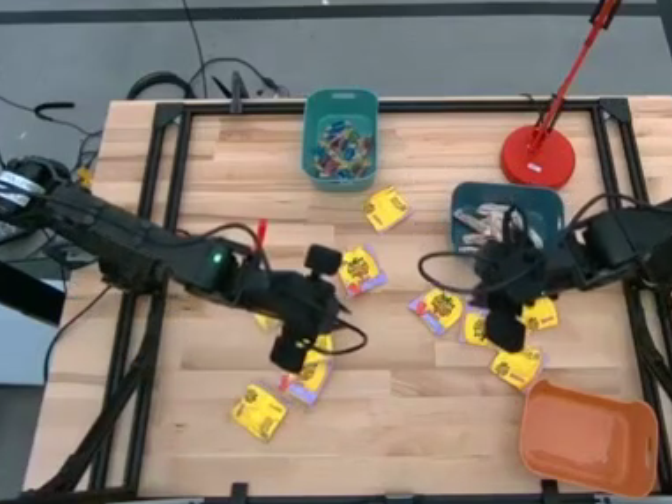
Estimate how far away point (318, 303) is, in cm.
76.9
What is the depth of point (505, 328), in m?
0.741
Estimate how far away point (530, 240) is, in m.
0.847
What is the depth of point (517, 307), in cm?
78.1
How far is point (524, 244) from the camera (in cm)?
83.6
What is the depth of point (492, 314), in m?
0.758
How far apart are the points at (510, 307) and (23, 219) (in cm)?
62.4
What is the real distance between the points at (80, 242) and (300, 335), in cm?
33.9
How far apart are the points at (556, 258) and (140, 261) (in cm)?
64.5
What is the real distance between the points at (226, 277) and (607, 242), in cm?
47.7
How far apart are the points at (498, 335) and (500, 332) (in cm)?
0.5
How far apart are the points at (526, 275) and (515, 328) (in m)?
0.120
